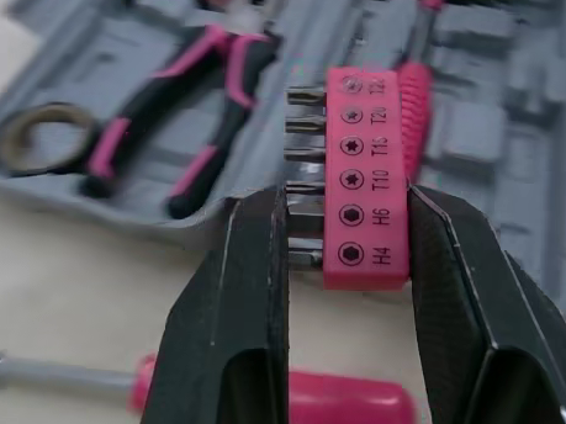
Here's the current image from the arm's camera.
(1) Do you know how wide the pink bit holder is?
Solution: I'd estimate 16 millimeters.
